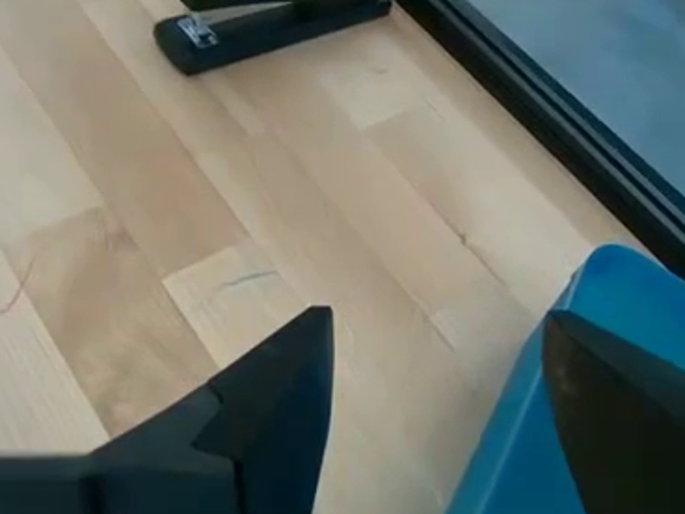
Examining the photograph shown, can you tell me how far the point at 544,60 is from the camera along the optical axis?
186.7 centimetres

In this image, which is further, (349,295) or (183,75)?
(183,75)

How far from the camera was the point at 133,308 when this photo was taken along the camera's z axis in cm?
25.2

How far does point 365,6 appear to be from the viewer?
383 millimetres

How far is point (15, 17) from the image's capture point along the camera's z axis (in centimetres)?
32.6

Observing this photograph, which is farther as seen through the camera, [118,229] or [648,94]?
[648,94]

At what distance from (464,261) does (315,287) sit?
0.079 m

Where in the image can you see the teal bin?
[674,351]

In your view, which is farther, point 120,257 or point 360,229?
point 360,229

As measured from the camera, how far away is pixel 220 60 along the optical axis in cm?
33.6

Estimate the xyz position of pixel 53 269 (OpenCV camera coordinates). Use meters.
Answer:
(-0.119, 0.005, 0.255)

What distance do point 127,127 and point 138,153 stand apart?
0.018 meters

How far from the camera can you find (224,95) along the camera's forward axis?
0.328 meters

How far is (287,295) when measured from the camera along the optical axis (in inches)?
10.66

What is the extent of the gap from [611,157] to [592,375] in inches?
11.93

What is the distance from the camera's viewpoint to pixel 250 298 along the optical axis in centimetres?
26.6

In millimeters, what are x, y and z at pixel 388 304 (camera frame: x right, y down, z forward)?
(21, 22, 280)

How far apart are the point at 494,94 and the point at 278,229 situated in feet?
0.592
